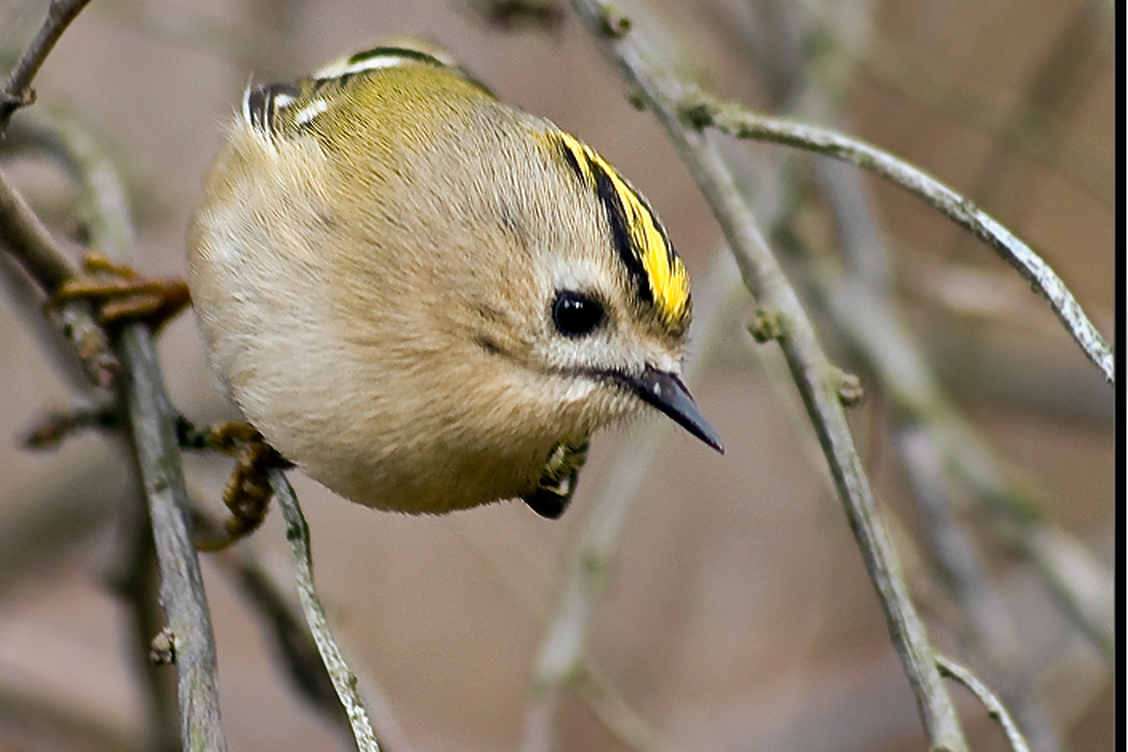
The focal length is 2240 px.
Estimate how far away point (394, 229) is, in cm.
22.0
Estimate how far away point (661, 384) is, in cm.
21.2
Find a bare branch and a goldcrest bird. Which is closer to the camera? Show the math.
Bare branch: pixel (794, 344), depth ≈ 18.3 cm
Goldcrest bird: pixel (429, 285), depth ≈ 21.6 cm
Comparison: 18.3 < 21.6
Closer to the camera: bare branch
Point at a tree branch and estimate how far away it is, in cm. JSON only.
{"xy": [344, 685], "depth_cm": 16.7}
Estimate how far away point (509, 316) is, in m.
0.21
